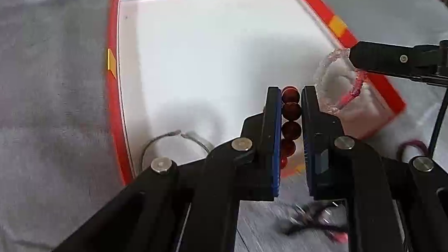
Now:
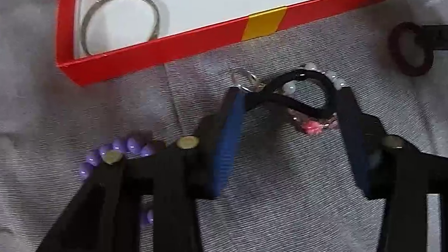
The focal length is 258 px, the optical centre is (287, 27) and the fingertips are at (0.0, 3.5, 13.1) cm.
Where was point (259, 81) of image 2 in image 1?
[303, 211]
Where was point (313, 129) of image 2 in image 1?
[342, 239]
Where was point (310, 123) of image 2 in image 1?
[340, 235]
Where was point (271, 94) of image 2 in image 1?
[313, 222]
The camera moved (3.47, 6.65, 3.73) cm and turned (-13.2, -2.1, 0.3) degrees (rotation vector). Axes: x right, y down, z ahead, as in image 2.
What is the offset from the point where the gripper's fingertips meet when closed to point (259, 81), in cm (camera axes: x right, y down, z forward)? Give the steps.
Same point in image 1: (303, 211)
Lens distortion: large, but it mostly cancels out here
With the camera's turn undone = (303, 211) rotated by (13.2, 2.1, -0.3) degrees = (311, 133)
Disparity in x = 311 − 259 = 52 px
Pixels from centre = 311 − 287 = 24 px
Depth = (focal length × move right − pixels from centre × move ahead) / disparity = (258 × 3.47 − 24 × 3.73) / 52 = (895.26 − 89.52) / 52 = 805.74 / 52 = 15.5 cm
Right of the camera = (x − centre x) × depth / focal length = (259 − 287) × 15.5 / 258 = -1.7 cm
Down from the camera = (y − centre y) × depth / focal length = (81 − 27) × 15.5 / 258 = 3.2 cm
From the fingertips = (right, down, depth) − fingertips = (-1.7, 3.2, 15.5) − (0.0, 3.5, 13.1) = (-1.7, -0.3, 2.4) cm
Between the fingers? no
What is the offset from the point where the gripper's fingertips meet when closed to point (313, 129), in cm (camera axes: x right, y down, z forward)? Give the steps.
Same point in image 1: (342, 239)
Lens distortion: too large to triangulate
Depth by eye ≈ 14.1 cm
Right of the camera ≈ 1.5 cm
Down from the camera ≈ 5.9 cm
From the fingertips = (right, down, depth) − fingertips = (1.5, 5.9, 14.1) − (0.0, 3.5, 13.1) = (1.5, 2.4, 1.0) cm
Between the fingers? no
